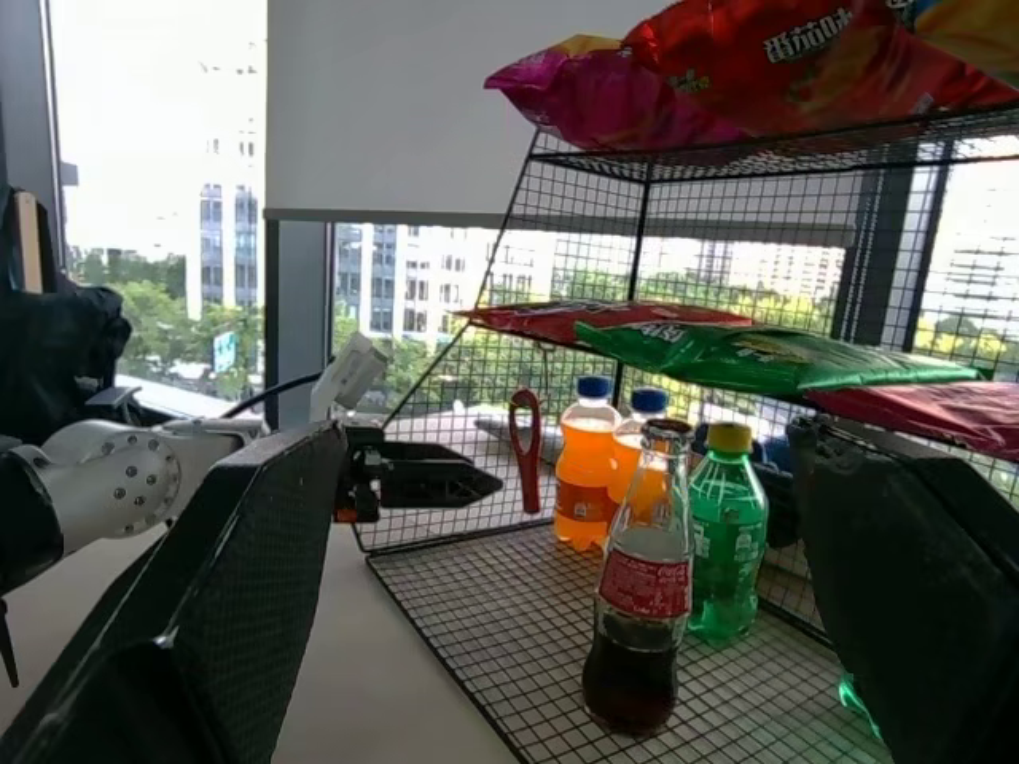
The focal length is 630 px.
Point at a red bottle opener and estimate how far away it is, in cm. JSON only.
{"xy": [526, 398], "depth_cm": 47.0}
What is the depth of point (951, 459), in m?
0.07
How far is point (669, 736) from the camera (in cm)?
34.3
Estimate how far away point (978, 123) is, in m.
0.27
